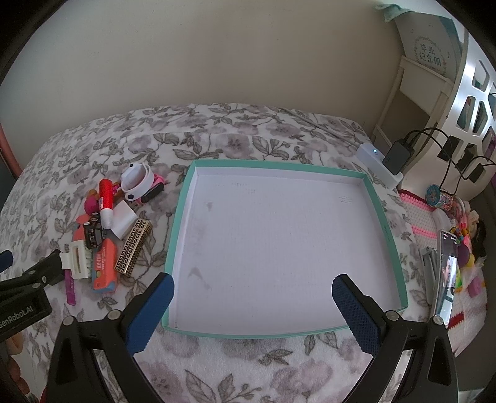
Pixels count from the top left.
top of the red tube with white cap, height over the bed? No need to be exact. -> about 55 mm
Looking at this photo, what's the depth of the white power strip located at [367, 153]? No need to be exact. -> about 329 mm
